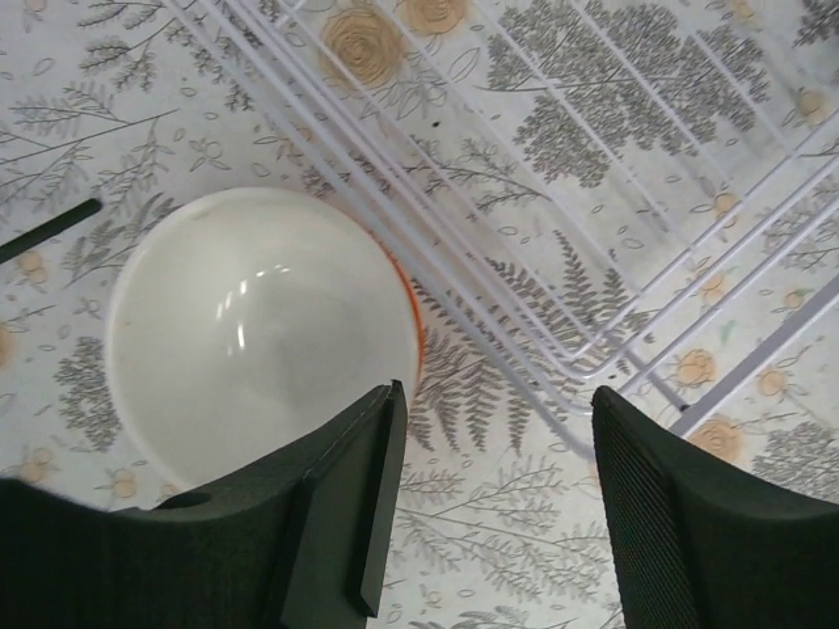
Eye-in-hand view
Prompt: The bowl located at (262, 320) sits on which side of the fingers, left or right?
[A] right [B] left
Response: [B]

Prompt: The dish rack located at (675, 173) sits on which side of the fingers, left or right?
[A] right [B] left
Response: [A]

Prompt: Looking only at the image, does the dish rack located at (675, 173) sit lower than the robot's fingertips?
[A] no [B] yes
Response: [A]

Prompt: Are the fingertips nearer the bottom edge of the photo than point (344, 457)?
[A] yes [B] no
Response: [B]

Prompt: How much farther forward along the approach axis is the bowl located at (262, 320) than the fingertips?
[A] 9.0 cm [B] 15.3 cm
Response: [A]

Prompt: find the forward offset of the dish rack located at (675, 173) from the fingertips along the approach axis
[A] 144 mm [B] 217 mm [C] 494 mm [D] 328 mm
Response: [A]

